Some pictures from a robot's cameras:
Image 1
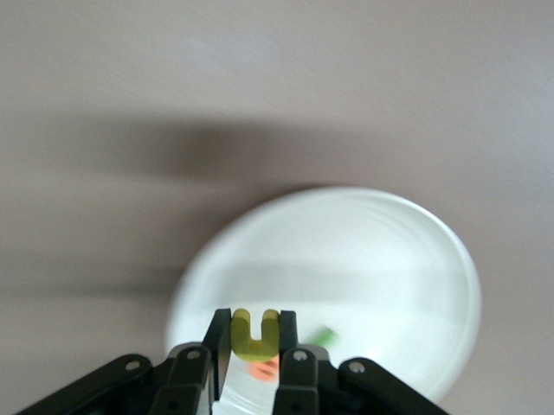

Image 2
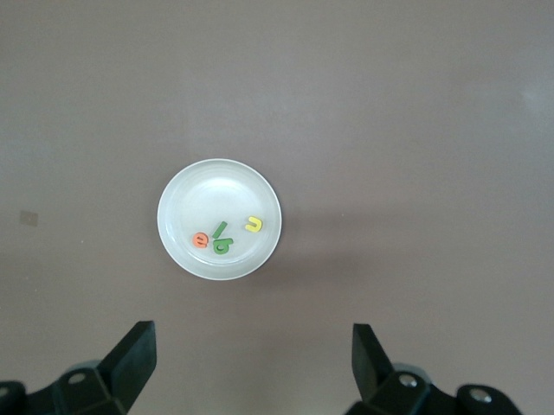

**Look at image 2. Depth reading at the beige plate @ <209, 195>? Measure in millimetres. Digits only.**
552

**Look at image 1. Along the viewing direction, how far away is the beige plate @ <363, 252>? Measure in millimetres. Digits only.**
221

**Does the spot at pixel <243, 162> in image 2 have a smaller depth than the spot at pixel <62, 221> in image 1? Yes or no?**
No.

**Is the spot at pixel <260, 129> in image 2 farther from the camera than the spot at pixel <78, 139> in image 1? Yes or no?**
Yes.

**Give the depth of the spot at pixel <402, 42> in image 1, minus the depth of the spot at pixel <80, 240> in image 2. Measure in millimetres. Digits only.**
-375

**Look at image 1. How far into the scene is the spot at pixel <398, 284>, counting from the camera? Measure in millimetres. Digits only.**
232

